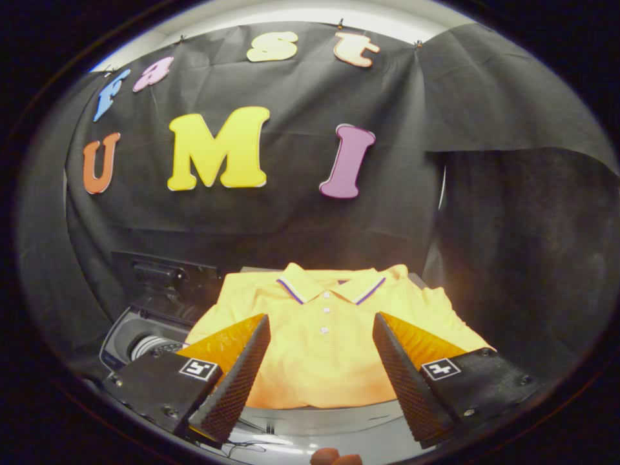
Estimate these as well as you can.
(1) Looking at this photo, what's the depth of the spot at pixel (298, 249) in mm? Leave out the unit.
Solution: 718
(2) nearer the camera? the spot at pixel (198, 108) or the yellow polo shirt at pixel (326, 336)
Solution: yellow polo shirt at pixel (326, 336)
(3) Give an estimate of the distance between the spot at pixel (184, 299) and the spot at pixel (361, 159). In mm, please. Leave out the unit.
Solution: 680
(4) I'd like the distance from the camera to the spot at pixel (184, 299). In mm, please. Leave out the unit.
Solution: 404
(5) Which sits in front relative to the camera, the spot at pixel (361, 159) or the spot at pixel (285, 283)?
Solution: spot at pixel (285, 283)
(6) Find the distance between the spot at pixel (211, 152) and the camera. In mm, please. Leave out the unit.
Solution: 571
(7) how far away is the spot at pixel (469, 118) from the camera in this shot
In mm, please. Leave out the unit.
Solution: 369
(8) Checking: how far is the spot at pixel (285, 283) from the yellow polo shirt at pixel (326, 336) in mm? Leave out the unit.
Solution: 112
